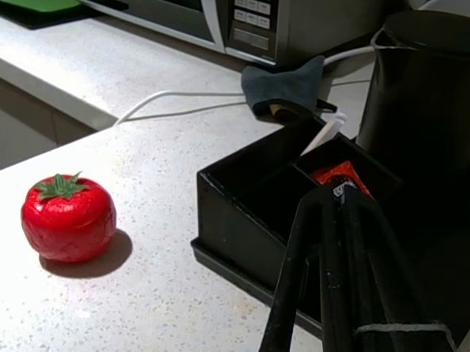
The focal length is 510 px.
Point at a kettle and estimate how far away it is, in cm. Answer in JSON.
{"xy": [445, 52], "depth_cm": 42.6}
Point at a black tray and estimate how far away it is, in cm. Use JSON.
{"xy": [463, 230], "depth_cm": 52.8}
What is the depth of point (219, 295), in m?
0.44
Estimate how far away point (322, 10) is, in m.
0.75
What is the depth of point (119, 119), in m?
0.65
